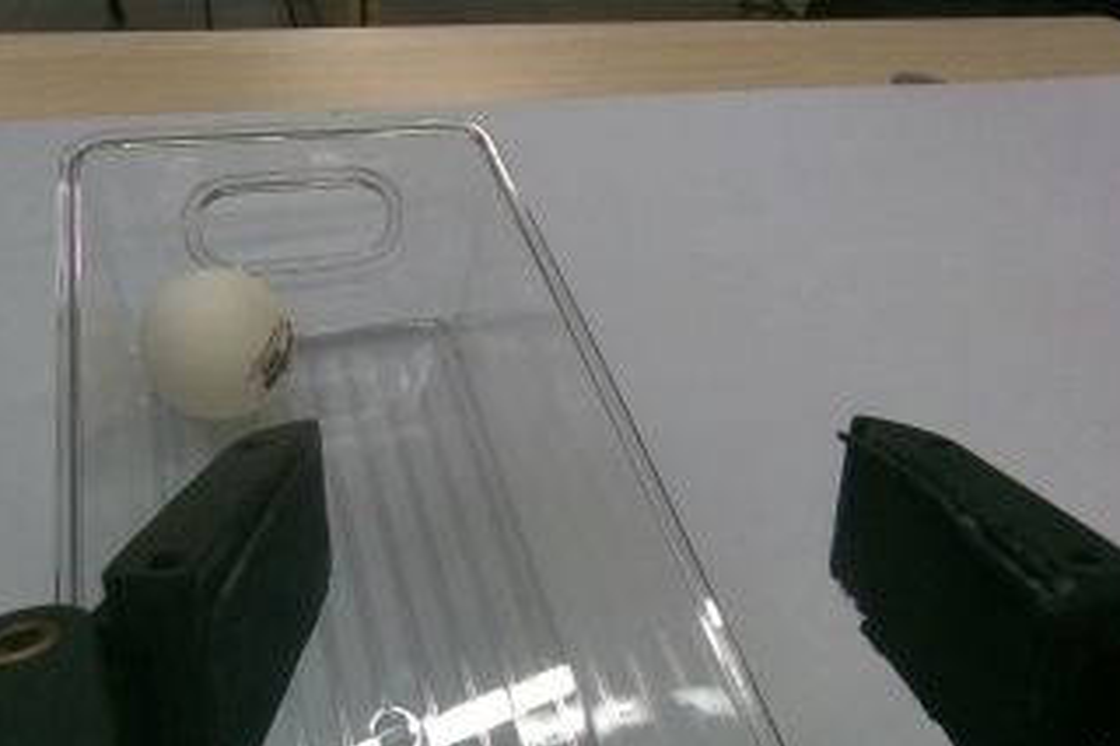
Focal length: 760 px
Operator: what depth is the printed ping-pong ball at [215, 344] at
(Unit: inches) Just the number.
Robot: 7.4
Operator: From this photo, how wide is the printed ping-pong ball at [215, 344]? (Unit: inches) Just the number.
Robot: 1.5
